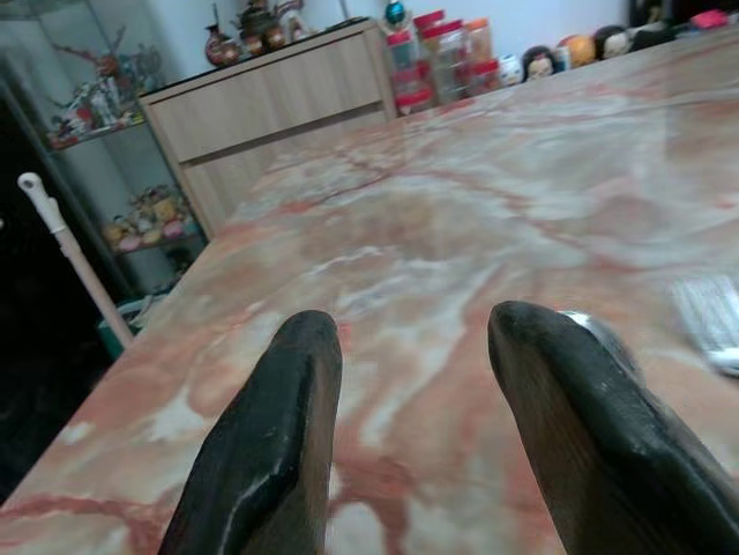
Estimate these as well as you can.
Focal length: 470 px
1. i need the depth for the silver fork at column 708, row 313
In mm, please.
212 millimeters
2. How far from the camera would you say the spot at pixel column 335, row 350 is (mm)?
99 millimeters
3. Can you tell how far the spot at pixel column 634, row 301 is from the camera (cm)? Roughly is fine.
24 centimeters
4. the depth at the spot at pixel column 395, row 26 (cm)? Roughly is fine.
137 centimeters
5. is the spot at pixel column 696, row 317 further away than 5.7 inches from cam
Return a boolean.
True
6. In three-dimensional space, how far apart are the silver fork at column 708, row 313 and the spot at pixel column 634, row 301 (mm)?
31 millimeters
